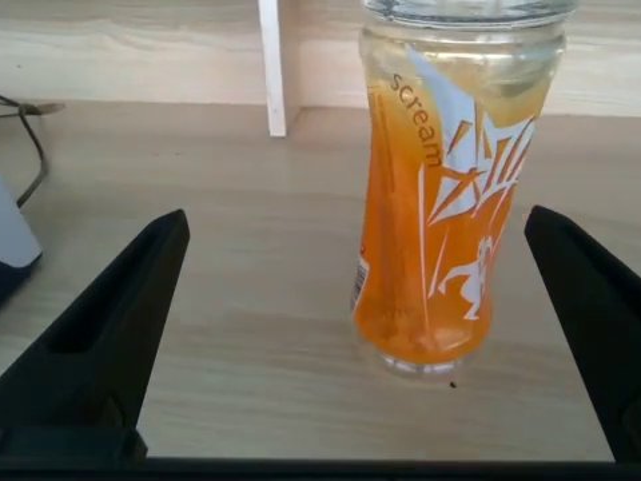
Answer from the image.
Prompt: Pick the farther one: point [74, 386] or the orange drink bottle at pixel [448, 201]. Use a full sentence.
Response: Between point [74, 386] and the orange drink bottle at pixel [448, 201], the more distant from the lens is the orange drink bottle at pixel [448, 201].

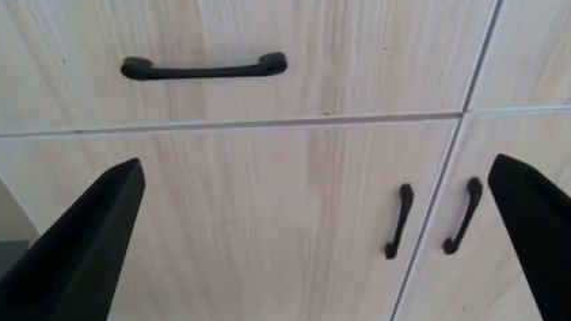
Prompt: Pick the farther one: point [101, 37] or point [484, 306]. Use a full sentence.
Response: Between point [101, 37] and point [484, 306], the more distant from the lens is point [484, 306].

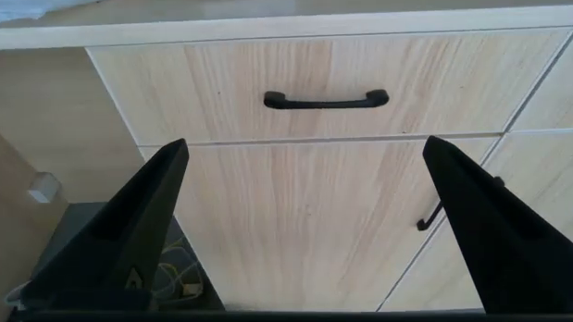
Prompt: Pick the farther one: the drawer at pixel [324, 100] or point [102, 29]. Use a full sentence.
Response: Between the drawer at pixel [324, 100] and point [102, 29], the more distant from the lens is the drawer at pixel [324, 100].

